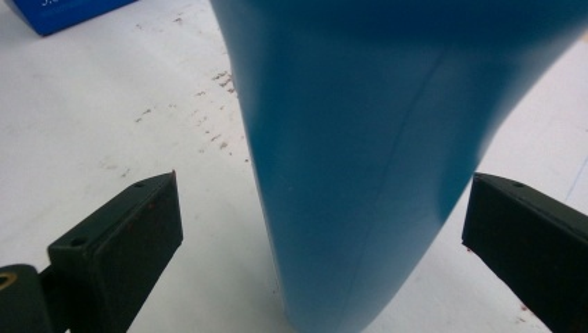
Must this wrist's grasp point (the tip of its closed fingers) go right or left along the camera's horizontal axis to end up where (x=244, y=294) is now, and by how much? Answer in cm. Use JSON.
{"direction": "left", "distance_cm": 3.4}

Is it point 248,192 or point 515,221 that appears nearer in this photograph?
point 515,221

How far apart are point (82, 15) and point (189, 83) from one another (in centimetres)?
17.7

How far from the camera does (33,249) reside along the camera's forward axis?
0.17m

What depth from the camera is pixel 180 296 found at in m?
0.16

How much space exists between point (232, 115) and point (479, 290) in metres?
0.20

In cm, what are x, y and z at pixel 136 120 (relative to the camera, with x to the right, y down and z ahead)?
(-12.3, -3.7, 23.6)

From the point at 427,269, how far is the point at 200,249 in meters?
0.13

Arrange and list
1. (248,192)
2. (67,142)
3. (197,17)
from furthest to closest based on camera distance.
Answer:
(197,17) > (67,142) > (248,192)

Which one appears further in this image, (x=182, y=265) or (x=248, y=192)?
(x=248, y=192)

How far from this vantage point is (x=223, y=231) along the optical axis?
0.587ft

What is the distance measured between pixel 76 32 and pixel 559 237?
413mm

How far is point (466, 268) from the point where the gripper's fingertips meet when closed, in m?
0.11

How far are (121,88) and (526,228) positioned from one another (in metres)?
0.29

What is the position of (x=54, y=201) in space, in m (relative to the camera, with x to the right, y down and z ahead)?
(-0.154, 0.022, 0.193)

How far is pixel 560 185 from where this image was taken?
191 mm

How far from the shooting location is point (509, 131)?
22.0cm

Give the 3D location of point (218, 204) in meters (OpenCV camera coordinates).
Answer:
(-0.047, 0.024, 0.189)

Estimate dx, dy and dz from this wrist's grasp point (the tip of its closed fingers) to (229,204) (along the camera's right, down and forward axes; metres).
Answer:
(-0.049, 0.015, 0.077)

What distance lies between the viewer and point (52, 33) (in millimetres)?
315

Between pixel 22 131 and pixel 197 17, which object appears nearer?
pixel 22 131

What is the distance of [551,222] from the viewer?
0.220 ft

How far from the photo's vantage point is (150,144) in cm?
22.1

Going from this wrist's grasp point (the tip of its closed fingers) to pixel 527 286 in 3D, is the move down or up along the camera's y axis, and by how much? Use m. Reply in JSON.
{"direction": "down", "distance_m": 0.021}

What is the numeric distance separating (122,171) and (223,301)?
0.386 feet

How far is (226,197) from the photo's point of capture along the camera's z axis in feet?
0.63

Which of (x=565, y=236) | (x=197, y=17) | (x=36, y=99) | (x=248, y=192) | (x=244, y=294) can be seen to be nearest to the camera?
(x=565, y=236)
